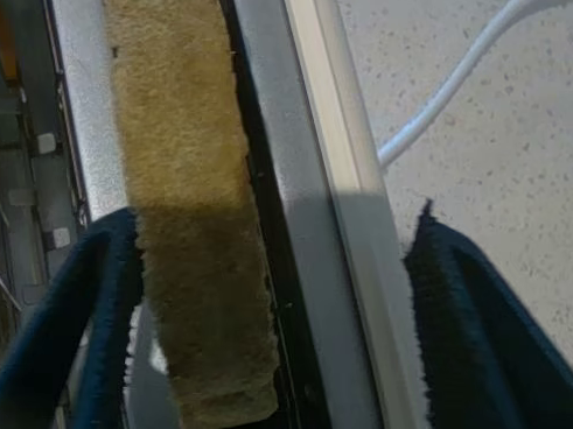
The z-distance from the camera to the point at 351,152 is 0.175 m.
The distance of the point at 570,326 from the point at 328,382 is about 0.237 m.
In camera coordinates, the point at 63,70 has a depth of 0.166 m.
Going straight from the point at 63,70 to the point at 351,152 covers 0.067 m.
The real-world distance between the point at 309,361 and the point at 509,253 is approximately 0.226 m.
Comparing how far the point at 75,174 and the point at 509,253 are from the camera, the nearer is the point at 75,174.
